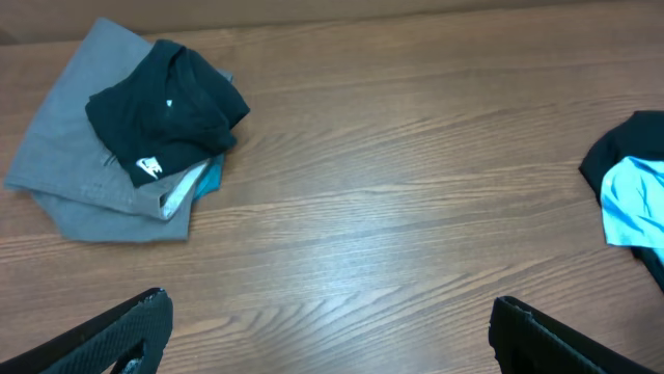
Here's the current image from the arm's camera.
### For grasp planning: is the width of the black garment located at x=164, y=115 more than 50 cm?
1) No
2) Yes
1

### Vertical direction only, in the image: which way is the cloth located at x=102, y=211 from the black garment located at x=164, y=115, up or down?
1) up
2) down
2

